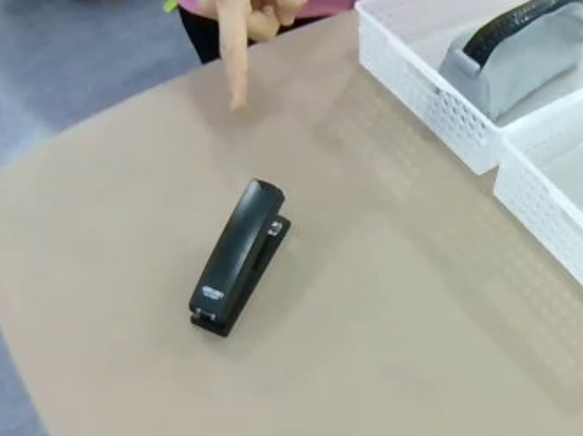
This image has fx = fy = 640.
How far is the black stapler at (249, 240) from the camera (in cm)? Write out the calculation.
Real size ≈ 12.1 cm
Edges: (202, 327), (278, 188)
Size in pixels = √((278 − 202)² + (327 − 188)²) = 158 px
Distance from the camera = focal length × real size ÷ size in pixels = 640 × 12.1 ÷ 158 = 49.0 cm
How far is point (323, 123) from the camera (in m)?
0.601
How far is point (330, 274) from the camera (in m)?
0.522
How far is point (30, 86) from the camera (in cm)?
177.9
